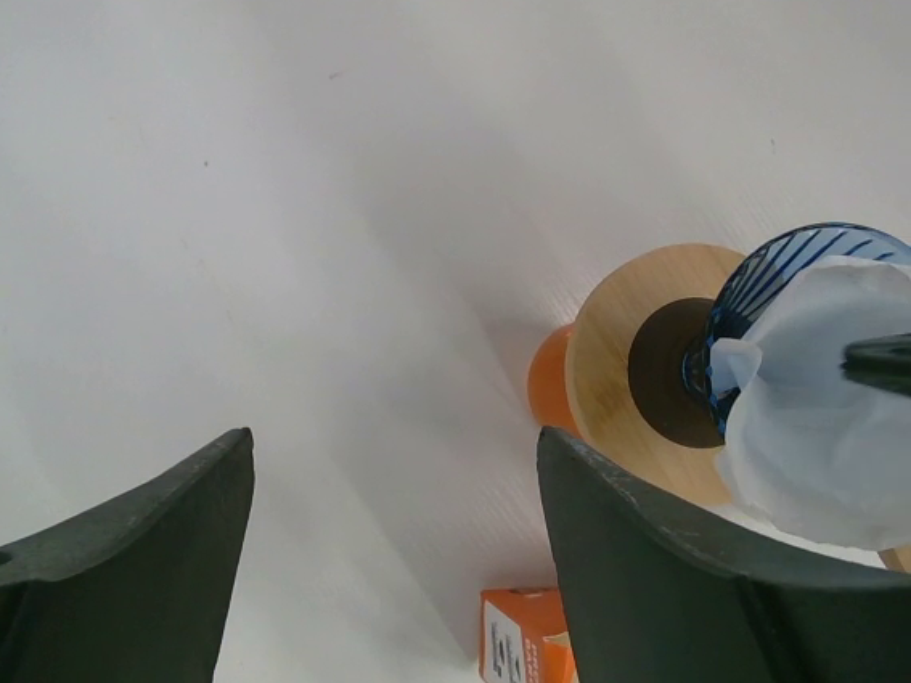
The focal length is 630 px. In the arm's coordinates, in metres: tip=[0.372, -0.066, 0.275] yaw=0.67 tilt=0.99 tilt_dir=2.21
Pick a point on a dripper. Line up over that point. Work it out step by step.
Dripper: at (783, 265)
Going straight down, the gripper lands at: (377, 437)
Error right in the picture ≈ 0.128 m
Error up in the picture ≈ 0.055 m
Picture right, in the arm's axes = (cos(yaw), sin(yaw)) = (cos(0.67), sin(0.67)) = (0.784, 0.621)
Picture up, in the arm's axes = (-sin(yaw), cos(yaw)) = (-0.621, 0.784)
Move = error right * picture right + error up * picture up = 0.128 * (0.784, 0.621) + 0.055 * (-0.621, 0.784) = (0.066, 0.123) m
Target = tip + move = (0.372, -0.066) + (0.066, 0.123) = (0.438, 0.057) m
Length of the move = sqrt(0.066^2 + 0.123^2) = 0.140 m
Lined up already (within 0.02 m)? 0.140 >= 0.02, so no
